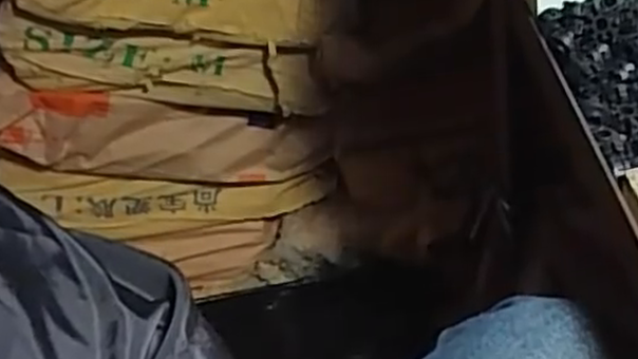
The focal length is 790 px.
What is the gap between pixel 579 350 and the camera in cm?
39.7

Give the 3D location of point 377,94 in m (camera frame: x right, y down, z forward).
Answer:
(0.086, -0.123, 1.128)

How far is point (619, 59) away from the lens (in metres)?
0.457

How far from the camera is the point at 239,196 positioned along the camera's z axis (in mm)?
1309

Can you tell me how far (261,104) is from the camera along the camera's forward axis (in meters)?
1.138

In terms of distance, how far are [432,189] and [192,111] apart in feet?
1.273

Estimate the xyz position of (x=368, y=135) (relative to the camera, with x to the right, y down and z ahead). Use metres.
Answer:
(0.077, -0.068, 1.207)

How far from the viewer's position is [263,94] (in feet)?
3.740

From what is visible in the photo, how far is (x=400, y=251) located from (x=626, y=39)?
78.1 centimetres

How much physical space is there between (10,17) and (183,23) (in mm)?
247

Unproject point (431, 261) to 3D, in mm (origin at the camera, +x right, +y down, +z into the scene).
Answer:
(166, 119, 1148)

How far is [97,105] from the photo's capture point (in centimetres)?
117.3

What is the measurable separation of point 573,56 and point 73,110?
0.872 metres

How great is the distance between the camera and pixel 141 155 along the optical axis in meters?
1.236

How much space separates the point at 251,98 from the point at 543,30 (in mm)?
680

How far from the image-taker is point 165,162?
4.075ft

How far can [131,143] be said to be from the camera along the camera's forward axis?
48.29 inches
